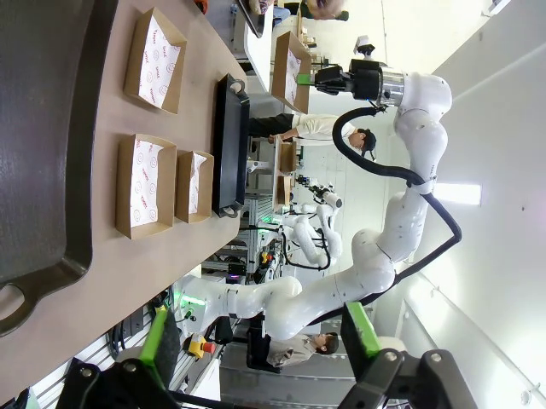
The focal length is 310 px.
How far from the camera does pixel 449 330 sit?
2.592 meters

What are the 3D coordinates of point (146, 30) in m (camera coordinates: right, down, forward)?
(-0.178, -0.266, 0.378)

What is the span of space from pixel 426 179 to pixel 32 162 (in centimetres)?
68.3

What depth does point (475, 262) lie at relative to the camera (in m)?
2.327

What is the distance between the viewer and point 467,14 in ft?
10.747

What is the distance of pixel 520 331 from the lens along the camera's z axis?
4.893 ft

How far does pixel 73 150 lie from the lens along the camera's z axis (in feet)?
0.959

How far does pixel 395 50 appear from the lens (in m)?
3.896

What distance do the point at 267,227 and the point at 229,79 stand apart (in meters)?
1.945

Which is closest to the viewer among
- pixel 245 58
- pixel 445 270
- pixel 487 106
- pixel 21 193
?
pixel 21 193

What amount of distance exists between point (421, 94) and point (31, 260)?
72.1cm

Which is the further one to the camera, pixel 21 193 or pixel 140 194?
pixel 140 194

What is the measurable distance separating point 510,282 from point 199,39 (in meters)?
2.444

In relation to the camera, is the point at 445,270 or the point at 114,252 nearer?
the point at 114,252

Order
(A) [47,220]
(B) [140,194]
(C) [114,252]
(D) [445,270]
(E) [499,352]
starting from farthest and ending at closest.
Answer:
(D) [445,270]
(E) [499,352]
(B) [140,194]
(C) [114,252]
(A) [47,220]

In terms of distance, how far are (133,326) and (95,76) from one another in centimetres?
59.4

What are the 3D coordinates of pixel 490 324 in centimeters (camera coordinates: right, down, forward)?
(179.4, 90.9, 190.3)

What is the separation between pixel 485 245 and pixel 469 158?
88.6 centimetres

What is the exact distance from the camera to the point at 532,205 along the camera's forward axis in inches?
61.61

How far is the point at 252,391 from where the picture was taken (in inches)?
150.40

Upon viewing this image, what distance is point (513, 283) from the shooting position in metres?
1.709

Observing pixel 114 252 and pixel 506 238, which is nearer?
pixel 114 252

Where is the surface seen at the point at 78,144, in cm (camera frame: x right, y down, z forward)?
(-20.8, -7.3, 29.3)
